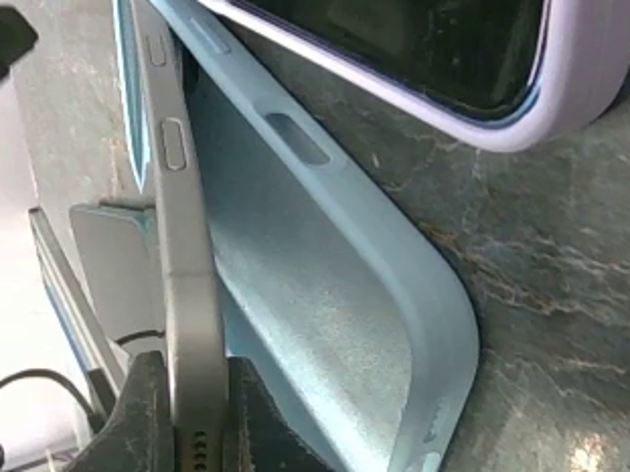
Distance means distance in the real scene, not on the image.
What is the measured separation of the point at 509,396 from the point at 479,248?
0.024 meters

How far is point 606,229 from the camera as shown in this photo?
0.326 ft

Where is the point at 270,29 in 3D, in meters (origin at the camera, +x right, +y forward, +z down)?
(-0.008, 0.137, -0.035)

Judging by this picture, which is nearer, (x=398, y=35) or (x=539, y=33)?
(x=539, y=33)

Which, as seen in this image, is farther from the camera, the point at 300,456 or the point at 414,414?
the point at 414,414

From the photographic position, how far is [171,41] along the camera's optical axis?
172 millimetres

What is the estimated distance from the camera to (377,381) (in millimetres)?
152

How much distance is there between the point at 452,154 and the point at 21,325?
69.4cm

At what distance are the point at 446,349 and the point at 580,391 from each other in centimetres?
1.8

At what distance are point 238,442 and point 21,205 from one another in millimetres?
636

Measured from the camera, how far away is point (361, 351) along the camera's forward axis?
15.5cm

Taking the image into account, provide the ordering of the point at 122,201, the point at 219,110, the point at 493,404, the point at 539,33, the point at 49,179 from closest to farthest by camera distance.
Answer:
1. the point at 539,33
2. the point at 493,404
3. the point at 219,110
4. the point at 122,201
5. the point at 49,179

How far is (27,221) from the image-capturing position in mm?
691

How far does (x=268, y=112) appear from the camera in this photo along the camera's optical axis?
0.489 feet

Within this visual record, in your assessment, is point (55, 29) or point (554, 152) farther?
point (55, 29)

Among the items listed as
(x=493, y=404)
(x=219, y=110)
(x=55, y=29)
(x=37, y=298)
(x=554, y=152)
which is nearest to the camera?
(x=554, y=152)

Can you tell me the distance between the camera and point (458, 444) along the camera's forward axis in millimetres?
142

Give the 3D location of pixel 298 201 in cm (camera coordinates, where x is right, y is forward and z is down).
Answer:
(-0.4, 16.5, -0.7)

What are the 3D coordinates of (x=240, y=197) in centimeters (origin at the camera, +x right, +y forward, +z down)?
(-1.8, 18.9, -0.9)

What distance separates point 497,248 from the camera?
0.389 feet

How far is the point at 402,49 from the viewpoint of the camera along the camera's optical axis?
4.16 inches

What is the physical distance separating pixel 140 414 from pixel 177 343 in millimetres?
14

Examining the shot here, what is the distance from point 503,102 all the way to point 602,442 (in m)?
0.049
